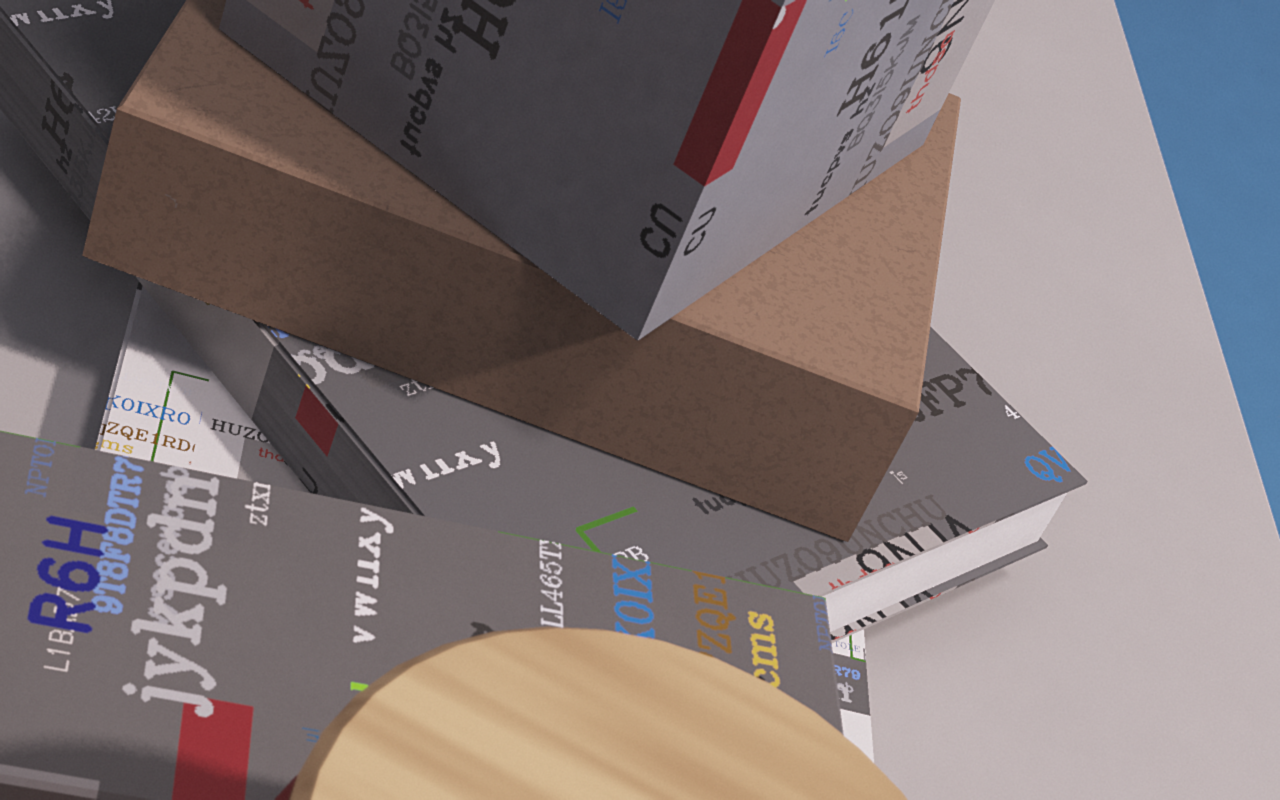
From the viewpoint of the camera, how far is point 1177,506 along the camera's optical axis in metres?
0.593

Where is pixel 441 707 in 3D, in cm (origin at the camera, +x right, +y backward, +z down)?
(-2.2, -27.5, 3.4)

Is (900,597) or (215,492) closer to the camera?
(215,492)

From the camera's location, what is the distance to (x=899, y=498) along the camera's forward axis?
506 millimetres

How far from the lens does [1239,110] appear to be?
6.775 feet

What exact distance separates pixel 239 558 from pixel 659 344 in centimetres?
12.8

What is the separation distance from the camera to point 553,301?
466mm

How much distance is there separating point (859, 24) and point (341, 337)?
0.116m

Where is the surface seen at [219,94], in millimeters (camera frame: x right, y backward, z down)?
(-79, -467, -57)

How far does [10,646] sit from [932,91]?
0.816 feet

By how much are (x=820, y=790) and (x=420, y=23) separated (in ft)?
0.689

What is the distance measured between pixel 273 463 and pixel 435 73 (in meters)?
0.085

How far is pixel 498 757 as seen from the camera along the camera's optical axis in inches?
10.74

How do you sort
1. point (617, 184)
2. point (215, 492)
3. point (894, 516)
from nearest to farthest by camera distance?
point (215, 492) → point (617, 184) → point (894, 516)

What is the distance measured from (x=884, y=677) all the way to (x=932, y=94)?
0.121 meters

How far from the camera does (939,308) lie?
0.620 metres

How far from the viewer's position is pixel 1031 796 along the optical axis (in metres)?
0.506

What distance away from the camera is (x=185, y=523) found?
14.22 inches

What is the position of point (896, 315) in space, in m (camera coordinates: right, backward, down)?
(0.050, -0.486, -0.016)

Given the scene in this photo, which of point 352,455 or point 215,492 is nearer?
point 215,492

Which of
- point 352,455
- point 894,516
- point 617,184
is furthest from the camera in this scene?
point 894,516

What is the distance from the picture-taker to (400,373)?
483 millimetres
